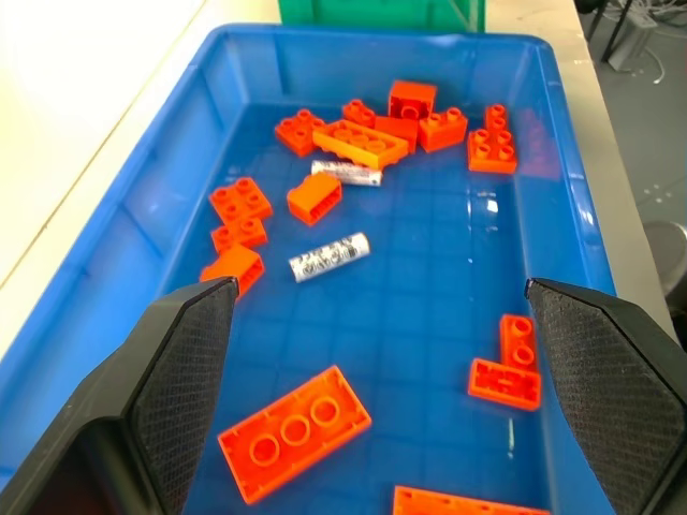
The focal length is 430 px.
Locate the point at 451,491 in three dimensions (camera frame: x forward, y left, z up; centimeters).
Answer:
(17.8, -4.6, -9.8)

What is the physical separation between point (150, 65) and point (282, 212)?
220mm

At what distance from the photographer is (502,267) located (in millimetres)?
240

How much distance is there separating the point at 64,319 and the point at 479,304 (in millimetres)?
196

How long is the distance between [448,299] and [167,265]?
0.520ft

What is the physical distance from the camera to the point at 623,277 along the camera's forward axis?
0.777 feet

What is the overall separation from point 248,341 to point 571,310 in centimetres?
16.9

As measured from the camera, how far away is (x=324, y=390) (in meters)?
0.194

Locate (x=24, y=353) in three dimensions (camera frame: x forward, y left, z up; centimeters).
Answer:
(15.7, 12.0, -3.5)

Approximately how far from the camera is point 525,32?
15.64 inches

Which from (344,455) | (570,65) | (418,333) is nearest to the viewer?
(344,455)

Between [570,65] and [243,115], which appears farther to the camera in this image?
[570,65]

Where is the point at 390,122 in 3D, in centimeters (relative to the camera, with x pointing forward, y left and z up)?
(29.2, -3.3, 9.6)

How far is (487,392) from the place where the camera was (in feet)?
0.623

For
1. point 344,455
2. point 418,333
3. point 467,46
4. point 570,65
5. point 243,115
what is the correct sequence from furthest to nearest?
1. point 570,65
2. point 243,115
3. point 467,46
4. point 418,333
5. point 344,455

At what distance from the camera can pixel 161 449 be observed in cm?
6.3

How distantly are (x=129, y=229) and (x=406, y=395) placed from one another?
6.26 inches

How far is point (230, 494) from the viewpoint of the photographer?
17.9 centimetres

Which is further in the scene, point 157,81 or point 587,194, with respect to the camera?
point 157,81

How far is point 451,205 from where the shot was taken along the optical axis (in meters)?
0.267

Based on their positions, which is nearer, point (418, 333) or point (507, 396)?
point (507, 396)

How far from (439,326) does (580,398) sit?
144 millimetres

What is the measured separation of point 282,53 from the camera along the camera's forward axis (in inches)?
11.76
